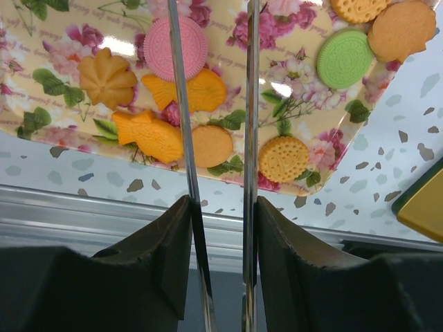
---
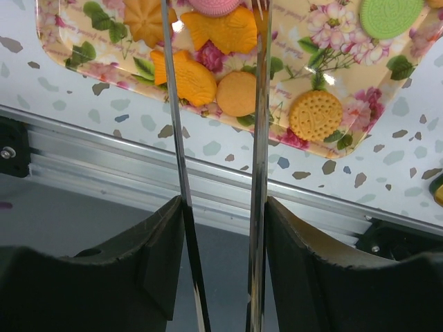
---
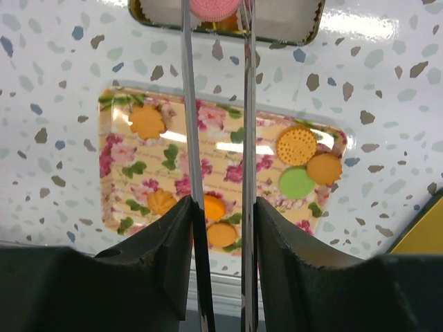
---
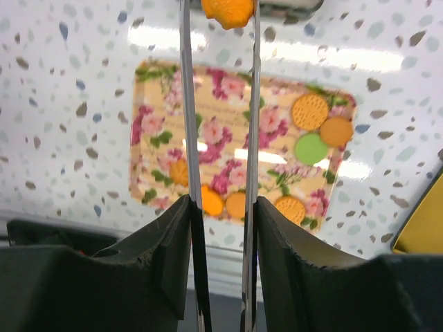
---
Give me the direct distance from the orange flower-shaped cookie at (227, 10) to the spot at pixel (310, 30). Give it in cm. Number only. 23.4
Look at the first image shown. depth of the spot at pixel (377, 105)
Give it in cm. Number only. 24.9
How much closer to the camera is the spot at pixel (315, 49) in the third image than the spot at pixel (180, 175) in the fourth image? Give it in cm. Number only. 11.5
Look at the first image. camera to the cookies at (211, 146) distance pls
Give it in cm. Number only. 24.0
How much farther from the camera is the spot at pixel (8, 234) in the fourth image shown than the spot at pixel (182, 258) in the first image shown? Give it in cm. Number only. 37.8
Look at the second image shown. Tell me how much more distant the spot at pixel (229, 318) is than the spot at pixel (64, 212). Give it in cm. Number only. 11.2
